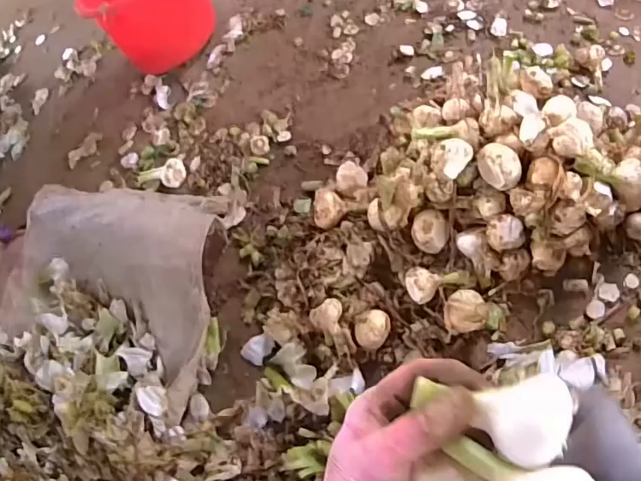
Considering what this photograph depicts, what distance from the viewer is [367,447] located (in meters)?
0.27

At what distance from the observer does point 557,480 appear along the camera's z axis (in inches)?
9.22

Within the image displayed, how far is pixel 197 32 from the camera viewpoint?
1079 mm

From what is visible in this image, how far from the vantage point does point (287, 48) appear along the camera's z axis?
3.579ft

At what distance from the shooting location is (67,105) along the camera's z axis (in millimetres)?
1256

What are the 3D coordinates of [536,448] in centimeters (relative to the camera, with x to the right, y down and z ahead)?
(10.8, 11.1, 24.5)

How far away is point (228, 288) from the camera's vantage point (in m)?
0.87

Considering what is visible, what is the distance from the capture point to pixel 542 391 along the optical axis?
0.25 m

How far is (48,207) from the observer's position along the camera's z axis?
1.03m

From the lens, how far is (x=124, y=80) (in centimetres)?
121.9

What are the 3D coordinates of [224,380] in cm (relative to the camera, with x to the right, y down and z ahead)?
(-16.1, 21.4, 80.4)

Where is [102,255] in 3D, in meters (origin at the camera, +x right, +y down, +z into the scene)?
(-0.414, 0.028, 0.924)

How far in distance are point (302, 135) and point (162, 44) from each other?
38.7cm
